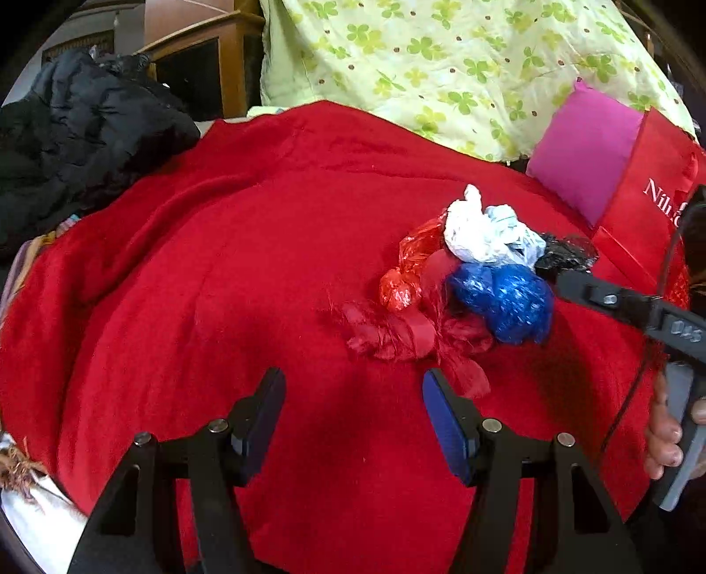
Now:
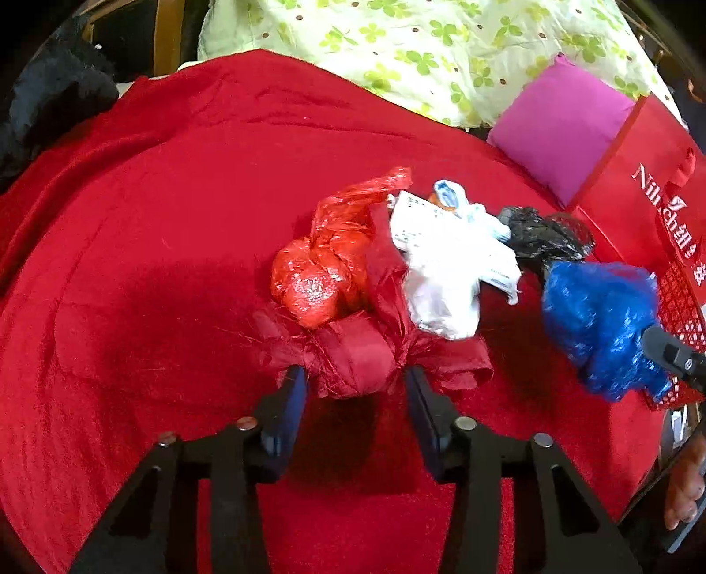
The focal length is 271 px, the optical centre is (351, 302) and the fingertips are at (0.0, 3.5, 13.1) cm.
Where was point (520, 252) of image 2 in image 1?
[539, 265]
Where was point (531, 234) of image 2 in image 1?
[549, 251]
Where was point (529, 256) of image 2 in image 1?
[544, 268]
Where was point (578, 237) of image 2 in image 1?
[586, 252]
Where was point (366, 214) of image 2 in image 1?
[432, 246]
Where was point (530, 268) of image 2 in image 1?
[550, 278]
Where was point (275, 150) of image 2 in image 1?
[356, 196]
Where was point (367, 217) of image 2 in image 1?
[433, 248]
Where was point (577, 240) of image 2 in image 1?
[582, 255]
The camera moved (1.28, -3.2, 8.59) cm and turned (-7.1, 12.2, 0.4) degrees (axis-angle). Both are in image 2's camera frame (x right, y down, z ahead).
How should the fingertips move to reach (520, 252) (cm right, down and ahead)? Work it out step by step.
Same point in image 1: (539, 265)
Lens distortion: too large to triangulate
Depth ≈ 18.7 cm
Right of the camera ≈ 13.8 cm
Down from the camera ≈ -4.1 cm
From the fingertips = (right, down, depth) - fingertips = (13.8, -4.1, 18.7) - (0.0, 3.5, 13.1) = (13.8, -7.6, 5.6) cm
Would closing now pinch that exact spot? no
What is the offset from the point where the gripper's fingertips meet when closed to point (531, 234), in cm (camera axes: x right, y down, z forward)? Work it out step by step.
Same point in image 1: (549, 251)
Lens distortion: too large to triangulate
Depth ≈ 18.0 cm
Right of the camera ≈ 14.6 cm
Down from the camera ≈ -5.5 cm
From the fingertips = (right, down, depth) - fingertips = (14.6, -5.5, 18.0) - (0.0, 3.5, 13.1) = (14.6, -9.0, 4.9) cm
Would closing now pinch that exact spot? no
